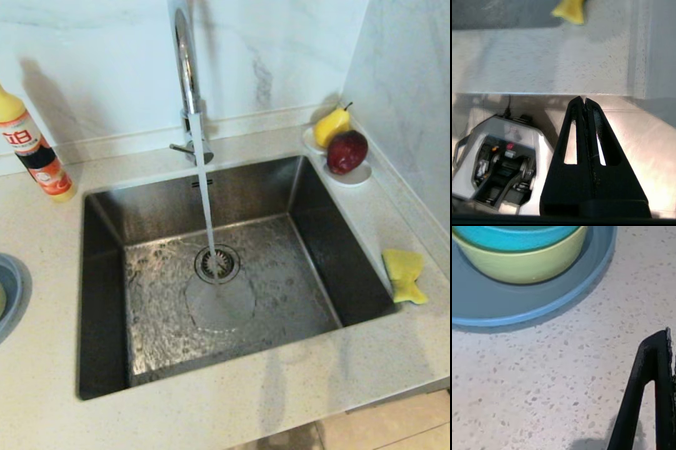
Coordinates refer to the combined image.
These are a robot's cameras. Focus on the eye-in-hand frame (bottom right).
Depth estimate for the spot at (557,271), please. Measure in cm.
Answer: Roughly 35.4 centimeters
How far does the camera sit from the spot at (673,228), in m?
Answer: Roughly 0.399 meters
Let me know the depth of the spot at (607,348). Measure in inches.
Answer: Roughly 12.9 inches
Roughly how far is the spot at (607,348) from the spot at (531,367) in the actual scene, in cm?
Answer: Roughly 5.9 centimeters
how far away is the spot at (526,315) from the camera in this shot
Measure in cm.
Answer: Roughly 32.9 centimeters
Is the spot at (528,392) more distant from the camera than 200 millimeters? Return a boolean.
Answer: True
